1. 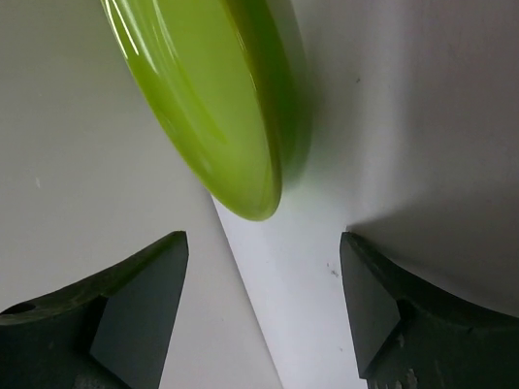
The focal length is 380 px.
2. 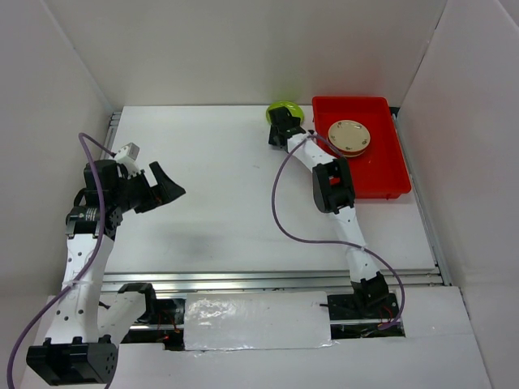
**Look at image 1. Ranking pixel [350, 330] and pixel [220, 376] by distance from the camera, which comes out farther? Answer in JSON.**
{"result": "pixel [220, 376]"}

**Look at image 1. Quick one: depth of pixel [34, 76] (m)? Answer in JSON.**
{"result_m": 0.203}

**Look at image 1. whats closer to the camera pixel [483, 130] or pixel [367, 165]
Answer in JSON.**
{"result": "pixel [483, 130]"}

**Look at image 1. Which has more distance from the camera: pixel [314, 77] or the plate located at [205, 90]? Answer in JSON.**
{"result": "plate located at [205, 90]"}

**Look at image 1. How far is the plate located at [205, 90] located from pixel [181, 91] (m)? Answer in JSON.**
{"result_m": 0.024}

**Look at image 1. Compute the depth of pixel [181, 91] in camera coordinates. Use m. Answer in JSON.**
{"result_m": 0.191}

